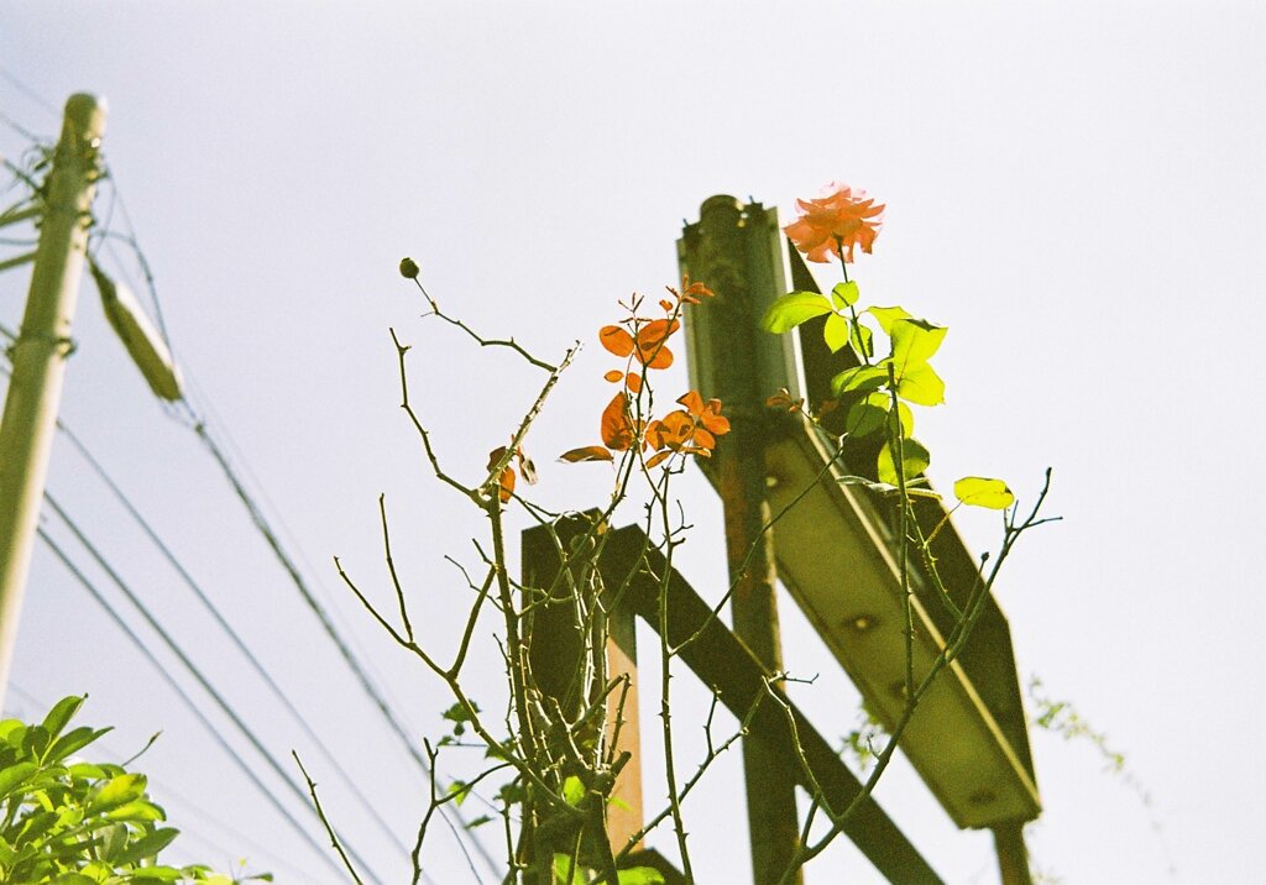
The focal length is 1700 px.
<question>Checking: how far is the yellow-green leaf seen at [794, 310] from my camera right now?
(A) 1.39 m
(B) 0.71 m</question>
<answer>(A) 1.39 m</answer>
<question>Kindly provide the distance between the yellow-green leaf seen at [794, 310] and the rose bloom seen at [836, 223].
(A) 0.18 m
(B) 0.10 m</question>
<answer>(B) 0.10 m</answer>
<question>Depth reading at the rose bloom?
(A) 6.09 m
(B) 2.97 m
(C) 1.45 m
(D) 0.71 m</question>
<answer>(C) 1.45 m</answer>
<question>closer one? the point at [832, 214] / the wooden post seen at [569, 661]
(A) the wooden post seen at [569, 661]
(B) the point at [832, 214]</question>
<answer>(B) the point at [832, 214]</answer>
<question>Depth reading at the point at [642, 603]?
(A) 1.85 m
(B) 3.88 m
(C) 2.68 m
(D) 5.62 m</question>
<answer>(A) 1.85 m</answer>
